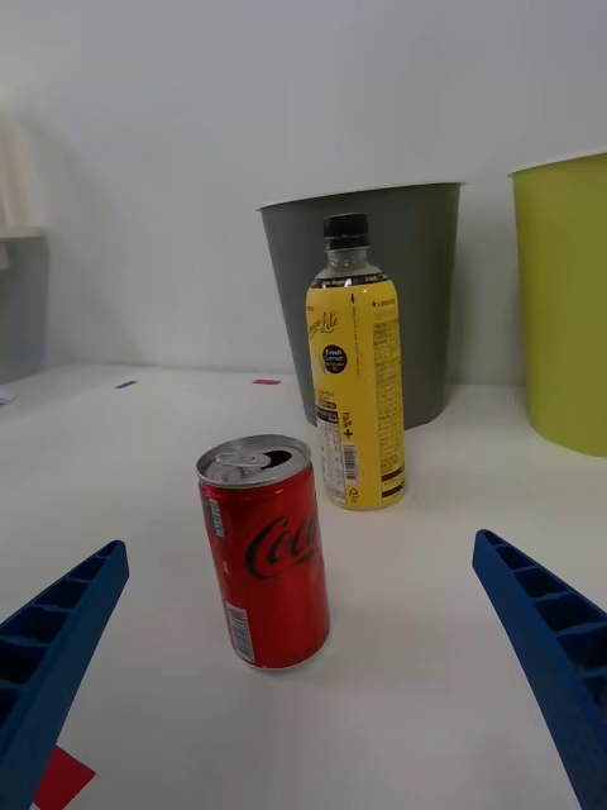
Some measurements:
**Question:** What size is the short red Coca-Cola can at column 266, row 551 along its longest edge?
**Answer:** The object referred to as the short red Coca-Cola can at column 266, row 551 is roughly 11.3 cm long.

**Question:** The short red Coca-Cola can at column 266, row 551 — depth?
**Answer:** From the viewpoint of this photo, the short red Coca-Cola can at column 266, row 551 is 21.4 cm away.

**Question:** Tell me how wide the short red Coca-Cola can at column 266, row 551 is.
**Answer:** Measured across, the short red Coca-Cola can at column 266, row 551 comes to 5.0 cm.

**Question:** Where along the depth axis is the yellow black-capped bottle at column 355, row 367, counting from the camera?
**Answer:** The estimated depth of the yellow black-capped bottle at column 355, row 367 from the camera is 32.9 cm.

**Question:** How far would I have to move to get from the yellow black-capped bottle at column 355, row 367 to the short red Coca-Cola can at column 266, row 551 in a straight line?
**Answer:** The yellow black-capped bottle at column 355, row 367 and the short red Coca-Cola can at column 266, row 551 sit about 15.4 cm from each other.

